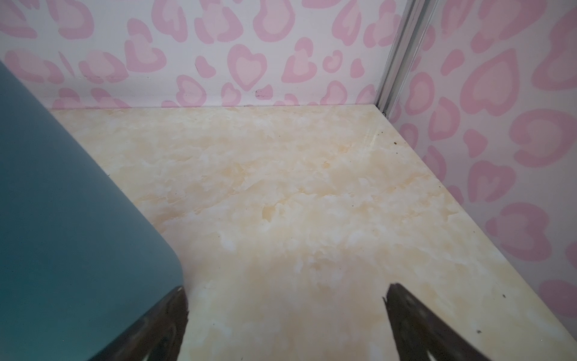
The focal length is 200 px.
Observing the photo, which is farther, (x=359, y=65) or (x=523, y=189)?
(x=359, y=65)

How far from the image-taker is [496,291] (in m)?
0.19

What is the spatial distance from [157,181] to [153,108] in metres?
0.19

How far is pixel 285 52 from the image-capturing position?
377 millimetres

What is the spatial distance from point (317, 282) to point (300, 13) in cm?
38.7

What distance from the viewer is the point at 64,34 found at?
0.32 metres

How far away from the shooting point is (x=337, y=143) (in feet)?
1.08

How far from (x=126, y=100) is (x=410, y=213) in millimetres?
521

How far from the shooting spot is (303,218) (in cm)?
22.8

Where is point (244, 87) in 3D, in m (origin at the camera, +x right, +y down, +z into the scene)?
(-0.086, -0.178, 0.410)

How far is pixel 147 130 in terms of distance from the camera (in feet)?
1.07

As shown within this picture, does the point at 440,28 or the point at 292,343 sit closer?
the point at 292,343

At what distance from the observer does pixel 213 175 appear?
26.7 centimetres

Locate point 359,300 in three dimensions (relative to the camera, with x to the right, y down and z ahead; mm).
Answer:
(63, 97, 174)

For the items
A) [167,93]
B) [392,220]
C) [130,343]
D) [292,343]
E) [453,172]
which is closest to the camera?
[130,343]

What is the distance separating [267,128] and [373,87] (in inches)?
10.57

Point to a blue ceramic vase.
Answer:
(62,203)

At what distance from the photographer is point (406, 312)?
0.08 m
